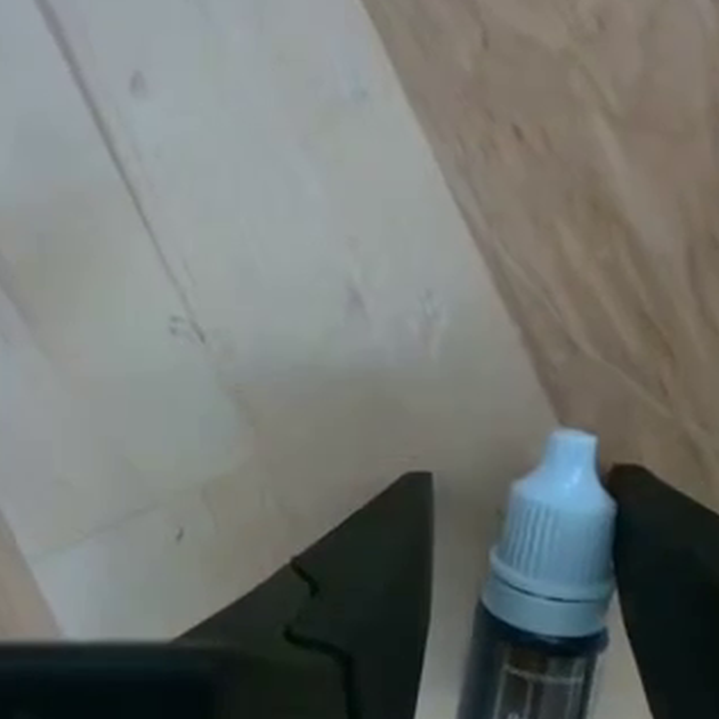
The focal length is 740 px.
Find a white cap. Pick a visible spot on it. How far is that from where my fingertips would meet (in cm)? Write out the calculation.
Where the fingertips would meet: at (527, 507), depth ≈ 11.0 cm
White cap: at (548, 587), depth ≈ 9.2 cm
Forward = object depth − fingertip depth = 9.2 − 11.0 = -1.8 cm
Right of the fingertips ≈ 0.1 cm
Down from the fingertips ≈ 0.7 cm
Total distance = √(forward² + right² + down²) = √((-1.8)² + 0.1² + 0.7²) = 1.9 cm
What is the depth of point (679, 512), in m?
0.089
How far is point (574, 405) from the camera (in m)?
0.104
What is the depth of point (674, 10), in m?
0.094
